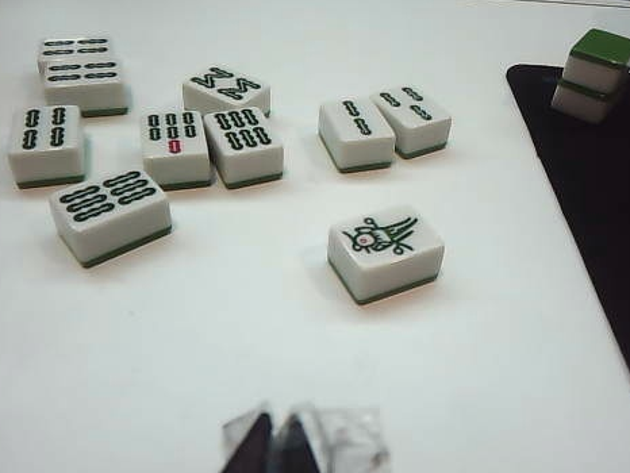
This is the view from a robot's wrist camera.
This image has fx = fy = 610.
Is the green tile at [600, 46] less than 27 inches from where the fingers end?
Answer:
yep
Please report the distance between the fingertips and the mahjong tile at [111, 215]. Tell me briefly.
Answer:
Around 7.8 inches to the mahjong tile at [111, 215].
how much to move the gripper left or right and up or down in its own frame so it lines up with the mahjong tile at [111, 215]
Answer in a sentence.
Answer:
Move 3.6 inches to the left and 2.3 inches down.
